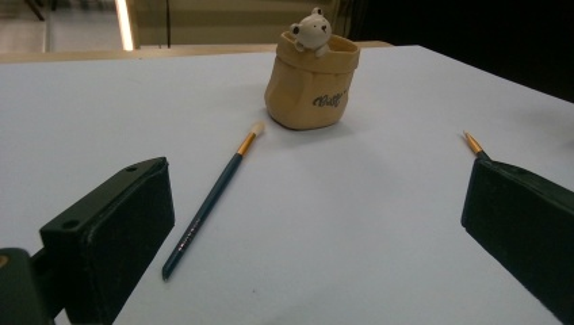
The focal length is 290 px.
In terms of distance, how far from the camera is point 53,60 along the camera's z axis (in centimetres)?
38.1

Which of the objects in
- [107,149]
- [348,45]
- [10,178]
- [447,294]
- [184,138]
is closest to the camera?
[447,294]

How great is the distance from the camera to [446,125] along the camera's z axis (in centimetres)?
35.3

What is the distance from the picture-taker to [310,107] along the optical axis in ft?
0.89

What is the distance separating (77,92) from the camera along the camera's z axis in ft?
0.94

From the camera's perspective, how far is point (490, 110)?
1.361ft

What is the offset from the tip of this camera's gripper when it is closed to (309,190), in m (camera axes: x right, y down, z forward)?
(0.007, 0.013, 0.108)

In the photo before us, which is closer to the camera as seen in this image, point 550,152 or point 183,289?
point 183,289

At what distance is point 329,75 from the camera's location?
26.0 centimetres

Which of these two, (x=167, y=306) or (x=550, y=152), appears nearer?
(x=167, y=306)

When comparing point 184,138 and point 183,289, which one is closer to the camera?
point 183,289

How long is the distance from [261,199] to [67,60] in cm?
36.4

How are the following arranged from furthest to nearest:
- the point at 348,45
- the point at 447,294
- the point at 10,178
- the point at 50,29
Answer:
the point at 50,29 → the point at 348,45 → the point at 10,178 → the point at 447,294

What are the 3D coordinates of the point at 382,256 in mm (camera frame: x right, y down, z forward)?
(59, 58, 182)

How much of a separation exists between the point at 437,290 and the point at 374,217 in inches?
2.32

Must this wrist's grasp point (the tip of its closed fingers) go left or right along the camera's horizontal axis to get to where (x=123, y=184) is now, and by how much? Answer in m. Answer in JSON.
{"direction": "left", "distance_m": 0.049}

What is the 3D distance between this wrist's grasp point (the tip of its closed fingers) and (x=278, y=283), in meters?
0.07

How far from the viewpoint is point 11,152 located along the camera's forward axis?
0.21 metres

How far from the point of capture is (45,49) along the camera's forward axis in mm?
2015

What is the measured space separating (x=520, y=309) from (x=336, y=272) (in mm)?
107

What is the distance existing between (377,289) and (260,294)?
6.5 cm

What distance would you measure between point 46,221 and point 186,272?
8.8 centimetres

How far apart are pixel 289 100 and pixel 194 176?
0.11 meters

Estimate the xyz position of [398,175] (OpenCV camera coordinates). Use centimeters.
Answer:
(9.7, 1.1, 25.5)

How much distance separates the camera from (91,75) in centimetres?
31.9

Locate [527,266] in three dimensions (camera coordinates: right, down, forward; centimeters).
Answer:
(5.9, 2.5, 7.1)

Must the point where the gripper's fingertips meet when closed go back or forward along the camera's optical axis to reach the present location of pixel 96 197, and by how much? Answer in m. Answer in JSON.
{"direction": "back", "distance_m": 0.048}
